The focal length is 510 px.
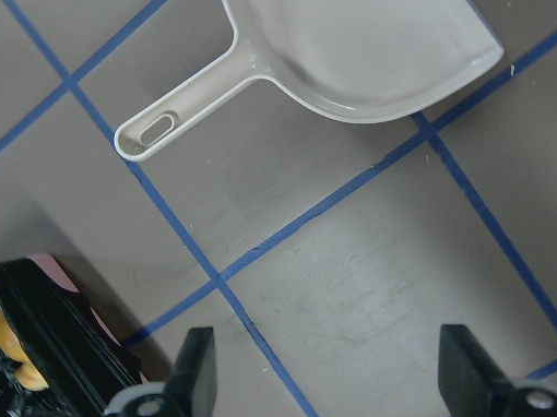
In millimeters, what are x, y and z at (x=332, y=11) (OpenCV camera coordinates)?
(46, -167, 435)

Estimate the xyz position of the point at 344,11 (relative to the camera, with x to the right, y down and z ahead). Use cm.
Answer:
(5.6, -16.7, 43.4)

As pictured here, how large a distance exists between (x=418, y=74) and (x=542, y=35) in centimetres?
10.2

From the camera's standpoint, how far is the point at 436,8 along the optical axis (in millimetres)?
421

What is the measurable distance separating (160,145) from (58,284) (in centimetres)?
19.5

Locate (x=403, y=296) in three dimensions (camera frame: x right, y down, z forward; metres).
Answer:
(0.115, 0.081, 0.465)

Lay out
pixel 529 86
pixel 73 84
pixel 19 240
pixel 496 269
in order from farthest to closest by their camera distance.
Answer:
pixel 19 240 > pixel 73 84 > pixel 496 269 > pixel 529 86

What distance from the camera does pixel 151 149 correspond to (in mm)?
396

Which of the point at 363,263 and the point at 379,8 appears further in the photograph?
the point at 363,263

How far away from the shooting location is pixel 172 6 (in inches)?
18.12

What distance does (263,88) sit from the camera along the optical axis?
1.505 feet

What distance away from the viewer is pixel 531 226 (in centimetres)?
43.7

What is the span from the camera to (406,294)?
465mm

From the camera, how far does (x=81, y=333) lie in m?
0.471

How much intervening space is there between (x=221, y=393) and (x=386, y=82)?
339 mm

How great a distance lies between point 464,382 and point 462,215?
0.345 m

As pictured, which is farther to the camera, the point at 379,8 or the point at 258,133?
the point at 258,133

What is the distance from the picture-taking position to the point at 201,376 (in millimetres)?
122

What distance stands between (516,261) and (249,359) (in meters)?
0.265

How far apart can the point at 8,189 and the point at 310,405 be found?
0.369 metres

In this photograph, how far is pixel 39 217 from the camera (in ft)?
1.691

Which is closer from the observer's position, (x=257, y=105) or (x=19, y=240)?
(x=257, y=105)

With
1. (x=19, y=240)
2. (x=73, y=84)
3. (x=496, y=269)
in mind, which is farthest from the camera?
(x=19, y=240)
